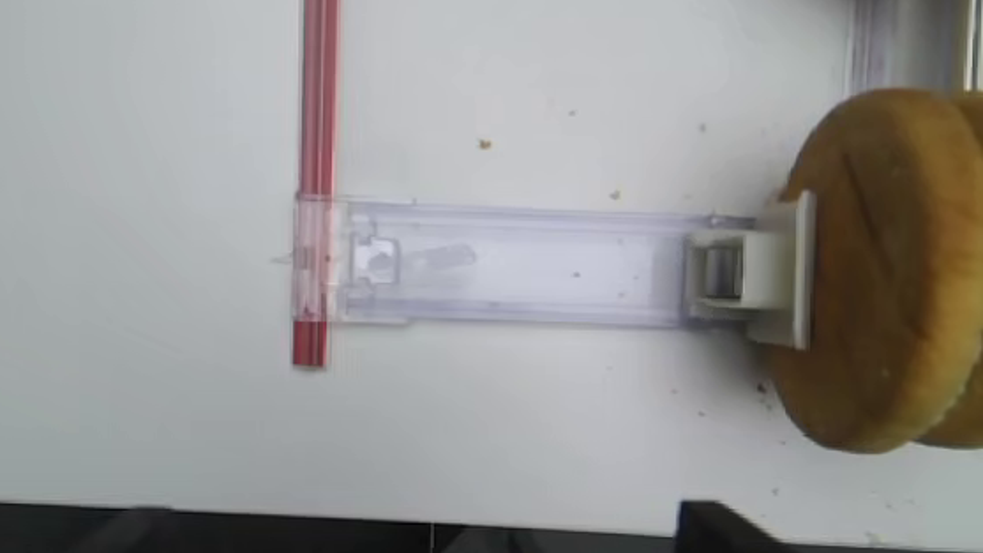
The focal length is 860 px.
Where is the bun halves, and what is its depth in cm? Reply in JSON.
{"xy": [885, 274], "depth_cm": 19.4}
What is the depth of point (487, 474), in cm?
27.5
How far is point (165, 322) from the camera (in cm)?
27.0
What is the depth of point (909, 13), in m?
0.265
